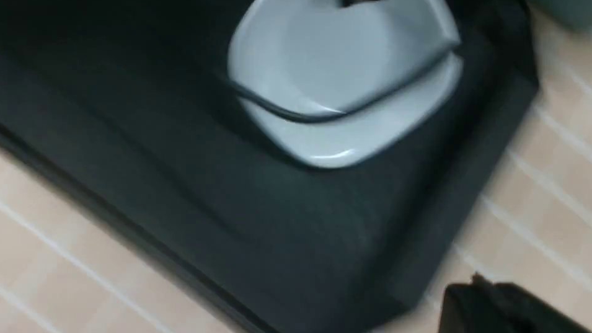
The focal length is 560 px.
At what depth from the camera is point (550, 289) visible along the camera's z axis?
395 millimetres

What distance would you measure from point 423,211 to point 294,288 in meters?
0.097

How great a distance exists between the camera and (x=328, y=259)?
0.369 metres

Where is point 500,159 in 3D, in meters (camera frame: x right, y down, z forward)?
(0.133, -0.004, 0.373)

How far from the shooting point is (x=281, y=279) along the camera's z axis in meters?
0.362

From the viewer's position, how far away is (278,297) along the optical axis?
1.179 feet

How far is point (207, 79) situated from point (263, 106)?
0.161ft

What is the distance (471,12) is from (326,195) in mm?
174

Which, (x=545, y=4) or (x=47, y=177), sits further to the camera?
(x=545, y=4)

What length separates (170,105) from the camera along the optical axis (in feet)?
1.211

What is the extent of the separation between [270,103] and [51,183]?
0.480ft

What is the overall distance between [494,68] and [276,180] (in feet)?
0.590

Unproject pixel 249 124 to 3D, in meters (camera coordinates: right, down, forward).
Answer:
(-0.031, -0.028, 0.376)

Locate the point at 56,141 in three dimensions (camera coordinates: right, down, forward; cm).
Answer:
(-15.2, -1.6, 35.2)

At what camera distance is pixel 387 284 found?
348 mm

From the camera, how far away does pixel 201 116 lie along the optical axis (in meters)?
0.371

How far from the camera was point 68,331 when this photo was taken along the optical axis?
335 millimetres

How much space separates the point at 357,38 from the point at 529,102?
122mm

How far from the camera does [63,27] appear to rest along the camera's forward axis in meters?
0.365
